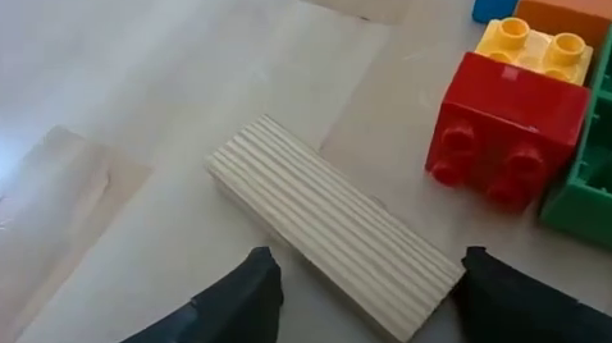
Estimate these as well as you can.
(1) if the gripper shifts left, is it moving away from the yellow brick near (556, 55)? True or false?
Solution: True
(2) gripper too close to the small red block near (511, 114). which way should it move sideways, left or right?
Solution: Left
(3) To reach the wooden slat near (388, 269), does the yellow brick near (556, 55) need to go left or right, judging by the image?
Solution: Left
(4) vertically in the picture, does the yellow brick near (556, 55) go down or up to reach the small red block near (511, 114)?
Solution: Down
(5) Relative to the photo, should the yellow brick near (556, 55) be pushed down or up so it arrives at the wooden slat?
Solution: Down
